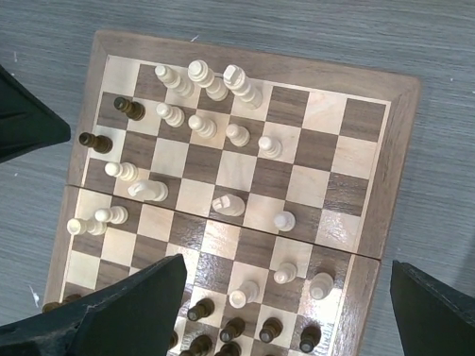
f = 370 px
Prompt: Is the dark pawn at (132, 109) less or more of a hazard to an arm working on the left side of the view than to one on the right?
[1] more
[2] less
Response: 1

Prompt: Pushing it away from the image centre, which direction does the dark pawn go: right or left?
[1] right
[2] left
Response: 2

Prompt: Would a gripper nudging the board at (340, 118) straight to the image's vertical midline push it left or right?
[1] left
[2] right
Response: 1

